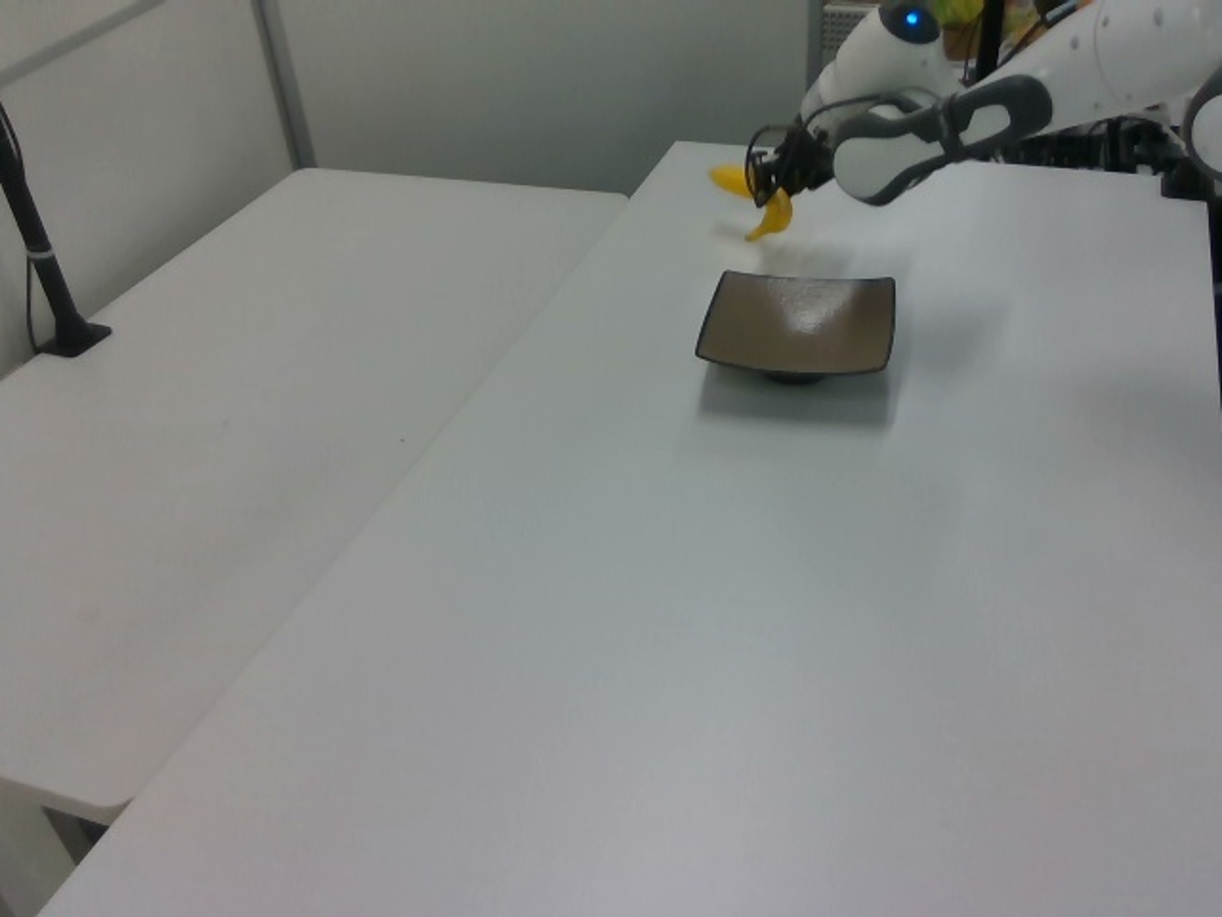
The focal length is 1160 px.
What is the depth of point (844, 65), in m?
1.295
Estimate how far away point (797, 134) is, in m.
1.417
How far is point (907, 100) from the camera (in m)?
1.256
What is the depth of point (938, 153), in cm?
118.3
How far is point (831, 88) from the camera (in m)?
1.331
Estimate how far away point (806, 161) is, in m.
1.429
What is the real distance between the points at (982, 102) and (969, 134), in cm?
3.5
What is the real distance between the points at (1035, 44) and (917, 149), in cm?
14.6
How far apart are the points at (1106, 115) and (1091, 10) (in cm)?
9.7
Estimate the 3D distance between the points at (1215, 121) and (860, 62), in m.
0.421
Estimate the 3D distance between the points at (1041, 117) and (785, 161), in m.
0.403
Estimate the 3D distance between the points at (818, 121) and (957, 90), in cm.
16.6
